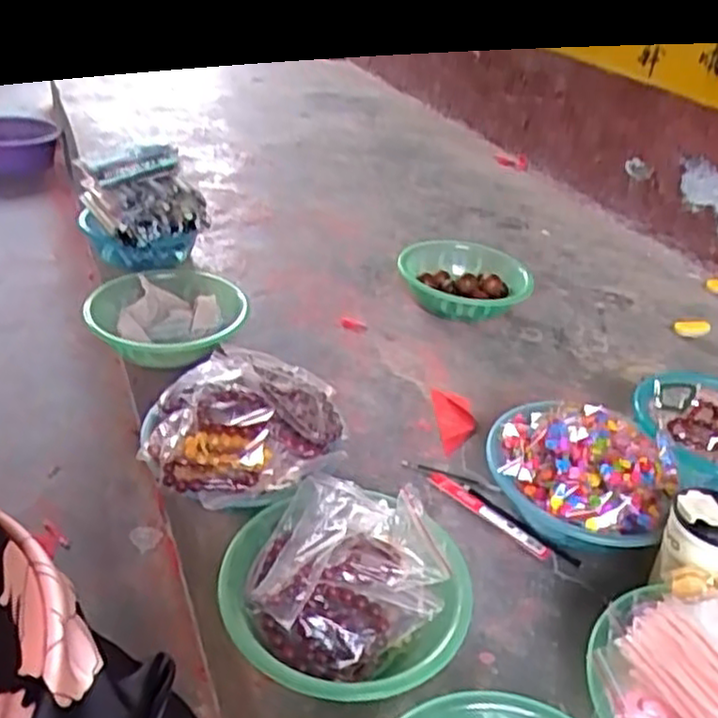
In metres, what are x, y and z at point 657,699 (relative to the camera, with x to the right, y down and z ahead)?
(0.247, 0.282, 0.606)

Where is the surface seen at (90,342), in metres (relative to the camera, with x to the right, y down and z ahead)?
(-0.567, -0.035, 1.546)

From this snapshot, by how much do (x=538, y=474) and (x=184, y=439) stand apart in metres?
0.407

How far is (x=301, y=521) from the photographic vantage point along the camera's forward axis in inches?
30.49

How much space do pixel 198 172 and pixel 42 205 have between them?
0.486 metres

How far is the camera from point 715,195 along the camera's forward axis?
1.516 meters

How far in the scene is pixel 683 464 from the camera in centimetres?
90.3

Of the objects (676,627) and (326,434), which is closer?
(676,627)

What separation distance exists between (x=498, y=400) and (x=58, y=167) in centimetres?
178.8

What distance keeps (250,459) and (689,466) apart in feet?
1.766

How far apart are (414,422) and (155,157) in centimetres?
70.5

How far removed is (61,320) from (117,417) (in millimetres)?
418

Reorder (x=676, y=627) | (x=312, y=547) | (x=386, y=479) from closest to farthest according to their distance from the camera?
1. (x=676, y=627)
2. (x=312, y=547)
3. (x=386, y=479)

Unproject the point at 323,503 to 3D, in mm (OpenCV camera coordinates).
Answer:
(-37, 153, 776)

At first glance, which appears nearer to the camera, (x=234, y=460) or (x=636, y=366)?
(x=234, y=460)

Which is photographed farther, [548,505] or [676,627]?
[548,505]

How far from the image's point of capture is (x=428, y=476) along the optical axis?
95.5 centimetres

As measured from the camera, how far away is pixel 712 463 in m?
0.908

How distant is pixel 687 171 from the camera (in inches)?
58.57

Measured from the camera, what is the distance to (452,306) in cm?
130.7

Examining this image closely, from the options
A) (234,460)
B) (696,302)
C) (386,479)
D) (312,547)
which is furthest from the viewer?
(696,302)

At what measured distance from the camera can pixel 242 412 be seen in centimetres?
87.1

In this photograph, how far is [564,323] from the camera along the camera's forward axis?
1326mm
